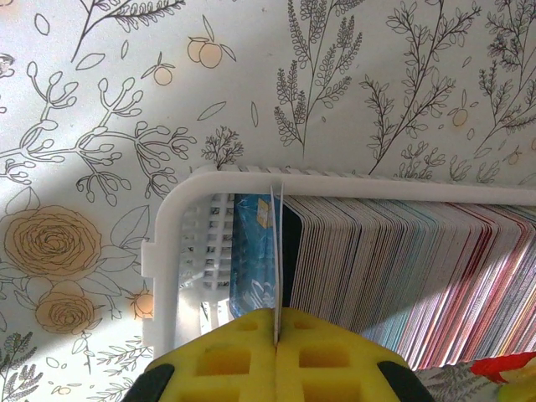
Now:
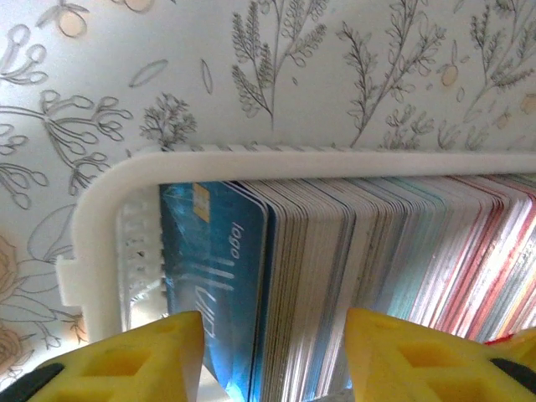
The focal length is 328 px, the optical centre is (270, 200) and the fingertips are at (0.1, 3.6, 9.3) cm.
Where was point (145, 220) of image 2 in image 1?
[197, 222]
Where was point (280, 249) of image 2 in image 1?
[303, 250]
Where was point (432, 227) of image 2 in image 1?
[426, 243]
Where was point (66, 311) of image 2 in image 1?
[130, 290]
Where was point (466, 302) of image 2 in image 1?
[463, 314]
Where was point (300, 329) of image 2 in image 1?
[316, 314]
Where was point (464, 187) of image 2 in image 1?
[459, 212]
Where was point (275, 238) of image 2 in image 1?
[300, 241]
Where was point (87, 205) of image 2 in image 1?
[167, 205]
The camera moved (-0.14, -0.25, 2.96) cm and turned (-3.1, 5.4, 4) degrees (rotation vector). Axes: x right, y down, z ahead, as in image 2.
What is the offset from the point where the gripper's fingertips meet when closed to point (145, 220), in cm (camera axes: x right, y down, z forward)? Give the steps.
Match in image 1: (197, 222)
Lens distortion: small
With the camera's turn undone = (197, 222) rotated by (3.1, -5.4, -4) degrees = (165, 211)
Parallax in x = 165 - 145 = 20 px
Pixels from centre = 165 - 270 = -105 px
Depth = (focal length * move right - pixels from centre * move ahead) / parallax = (328 * (-0.14) - (-105) * 2.96) / 20 = (-45.92 - (-310.8)) / 20 = 264.88 / 20 = 13.2 cm
Right of the camera = (x - centre x) * depth / focal length = (145 - 270) * 13.2 / 328 = -5.0 cm
Down from the camera = (y - centre y) * depth / focal length = (220 - 200) * 13.2 / 328 = 0.8 cm
Offset = (right, down, depth) - fingertips = (-5.0, 0.8, 13.2) - (0.1, 3.6, 9.3) = (-5.1, -2.8, 3.9) cm
Would closing now pinch that exact spot? no
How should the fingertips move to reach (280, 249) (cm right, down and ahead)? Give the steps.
Match in image 1: (303, 250)
Lens distortion: small
With the camera's turn undone = (303, 250) rotated by (3.1, -5.4, -4) degrees = (275, 230)
Parallax in y = 230 - 249 = -19 px
Pixels from centre = 230 - 200 = 30 px
Depth = (focal length * move down - pixels from centre * move ahead) / parallax = (328 * (-0.25) - 30 * 2.96) / (-19) = (-82 - 88.8) / (-19) = -170.8 / (-19) = 9.0 cm
Right of the camera = (x - centre x) * depth / focal length = (280 - 270) * 9.0 / 328 = 0.3 cm
Down from the camera = (y - centre y) * depth / focal length = (249 - 200) * 9.0 / 328 = 1.3 cm
Offset = (right, down, depth) - fingertips = (0.3, 1.3, 9.0) - (0.1, 3.6, 9.3) = (0.2, -2.3, -0.3) cm
Would closing now pinch that exact spot? no
